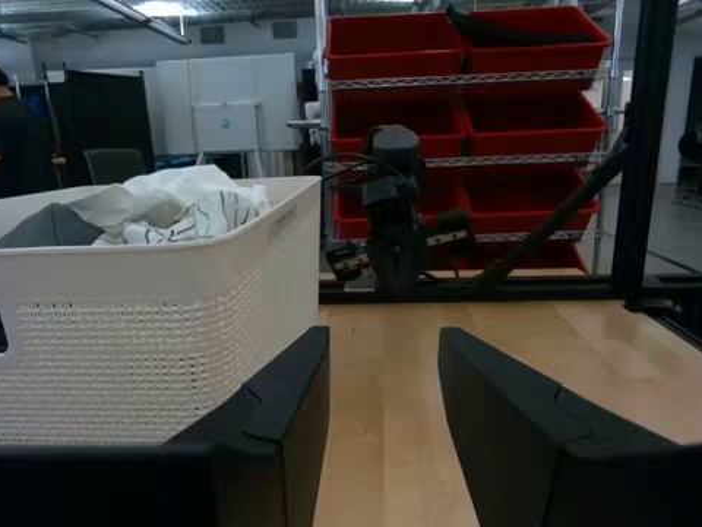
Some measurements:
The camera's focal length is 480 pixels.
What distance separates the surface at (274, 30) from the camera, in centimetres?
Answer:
494.7 cm
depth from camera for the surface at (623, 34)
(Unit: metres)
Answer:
1.915 m
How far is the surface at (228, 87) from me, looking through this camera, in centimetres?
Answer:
454.6 cm
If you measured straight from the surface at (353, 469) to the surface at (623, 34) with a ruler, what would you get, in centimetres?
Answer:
218.4 cm
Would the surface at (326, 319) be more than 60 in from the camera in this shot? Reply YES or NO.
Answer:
NO
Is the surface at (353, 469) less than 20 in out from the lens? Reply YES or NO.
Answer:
YES
